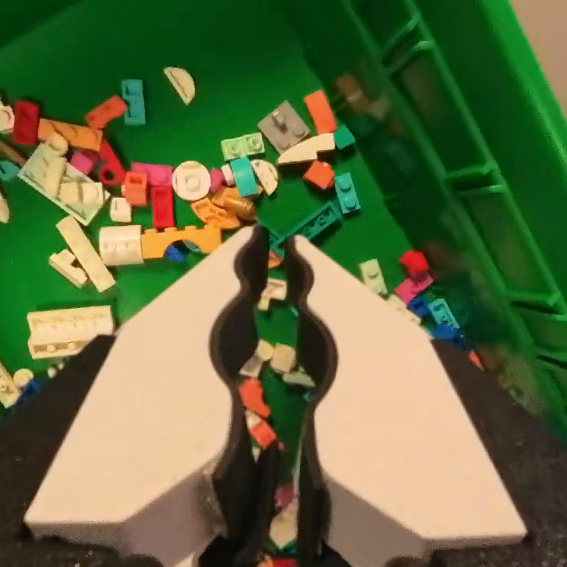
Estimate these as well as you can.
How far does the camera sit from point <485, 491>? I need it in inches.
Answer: I'd say 2.7 in.
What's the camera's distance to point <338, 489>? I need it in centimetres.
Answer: That's 6.9 cm.
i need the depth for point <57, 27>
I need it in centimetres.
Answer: Looks like 20.0 cm.
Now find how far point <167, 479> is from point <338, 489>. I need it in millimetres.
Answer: roughly 23 mm
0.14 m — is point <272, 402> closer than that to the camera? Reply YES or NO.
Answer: NO
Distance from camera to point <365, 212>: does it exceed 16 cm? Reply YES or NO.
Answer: YES
